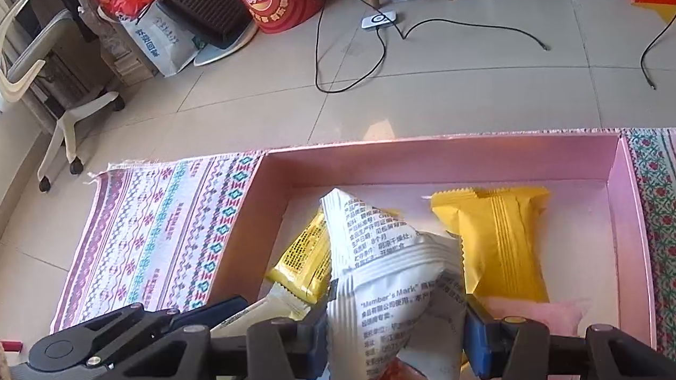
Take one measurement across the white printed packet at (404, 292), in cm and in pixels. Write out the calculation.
Physical size ≈ 4.2 cm
Edges: (329, 296), (462, 290)
Size in the image = √((462 − 329)² + (296 − 290)²) = 133 px
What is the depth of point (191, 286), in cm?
30.0
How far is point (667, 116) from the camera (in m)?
0.624
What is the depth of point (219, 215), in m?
0.332
